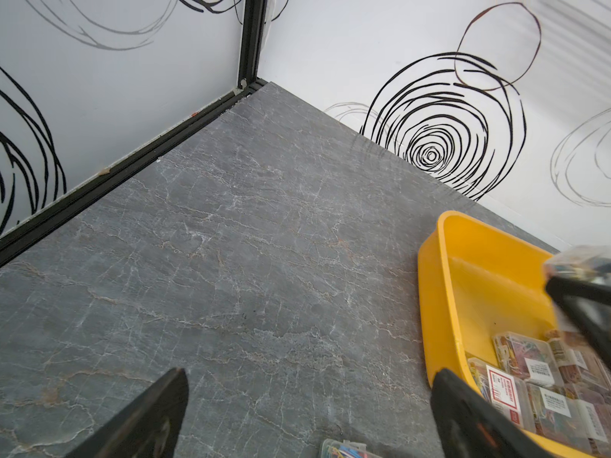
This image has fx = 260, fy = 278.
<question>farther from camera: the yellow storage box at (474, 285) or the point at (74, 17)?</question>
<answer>the yellow storage box at (474, 285)</answer>
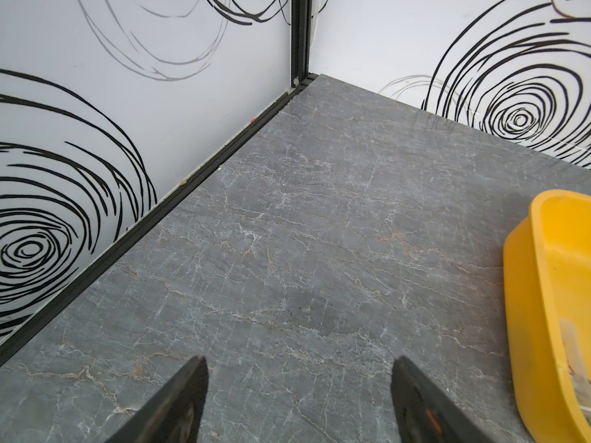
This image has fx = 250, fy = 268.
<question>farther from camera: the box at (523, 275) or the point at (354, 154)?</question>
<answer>the point at (354, 154)</answer>
